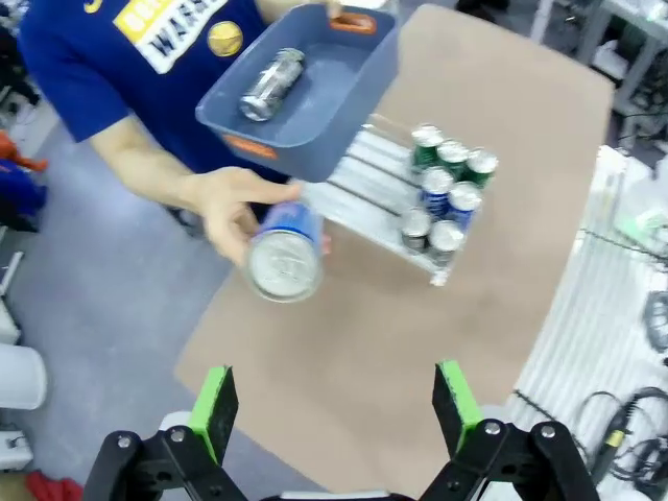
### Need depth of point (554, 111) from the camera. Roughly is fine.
It's 75cm away.

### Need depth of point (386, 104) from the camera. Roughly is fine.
It's 82cm away.

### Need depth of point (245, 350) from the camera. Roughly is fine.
It's 71cm away.

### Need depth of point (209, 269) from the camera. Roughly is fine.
It's 176cm away.

